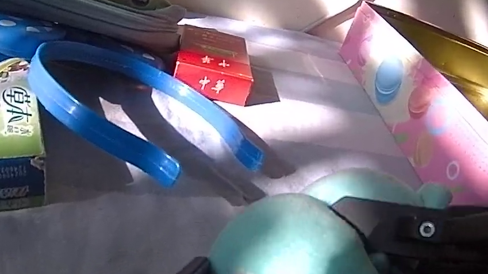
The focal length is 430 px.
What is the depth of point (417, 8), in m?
0.547
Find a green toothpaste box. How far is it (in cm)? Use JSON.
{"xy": [3, 143], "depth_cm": 15.5}
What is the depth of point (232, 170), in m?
0.247
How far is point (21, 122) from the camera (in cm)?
16.9
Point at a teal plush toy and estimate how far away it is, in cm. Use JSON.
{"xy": [294, 270], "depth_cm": 12.4}
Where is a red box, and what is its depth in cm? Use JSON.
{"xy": [214, 65], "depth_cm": 29.3}
